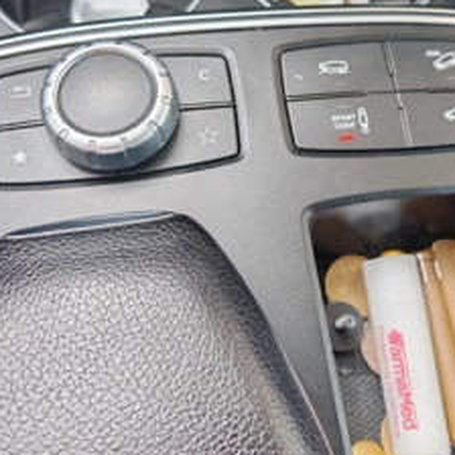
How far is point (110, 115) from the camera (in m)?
0.21
